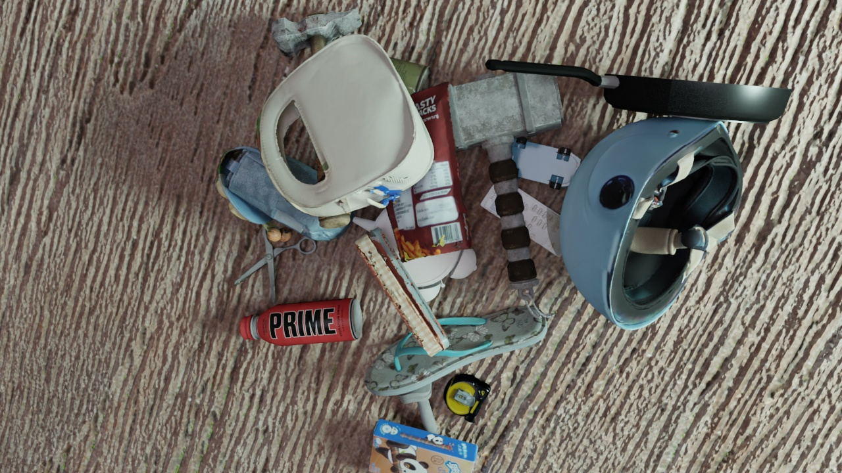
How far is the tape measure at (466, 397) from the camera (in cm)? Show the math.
Edge pixels: (474, 375), (454, 413)
Physical size across the line of sight ~ 6.3 cm
Size in pixels = sqrt((474 - 454)**2 + (413 - 375)**2) = 43 px
Focal length ~ 600 px
Distance = focal length * physical size / size in pixels = 600 * 6.3 / 43 = 87.9 cm
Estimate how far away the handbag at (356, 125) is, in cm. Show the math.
Edge pixels: (301, 63), (381, 207)
Physical size across the line of sight ~ 20.1 cm
Size in pixels = sqrt((381 - 301)**2 + (207 - 63)**2) = 165 px
Distance = focal length * physical size / size in pixels = 600 * 20.1 / 165 = 73.1 cm
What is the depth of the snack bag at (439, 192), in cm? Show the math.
Edge pixels: (411, 94), (435, 255)
Physical size across the line of sight ~ 20.6 cm
Size in pixels = sqrt((435 - 411)**2 + (255 - 94)**2) = 163 px
Distance = focal length * physical size / size in pixels = 600 * 20.6 / 163 = 75.8 cm
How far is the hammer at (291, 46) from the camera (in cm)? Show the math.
Edge pixels: (321, 13), (321, 226)
Physical size across the line of sight ~ 28.4 cm
Size in pixels = 226 - 13 = 213 px
Distance = focal length * physical size / size in pixels = 600 * 28.4 / 213 = 80.0 cm
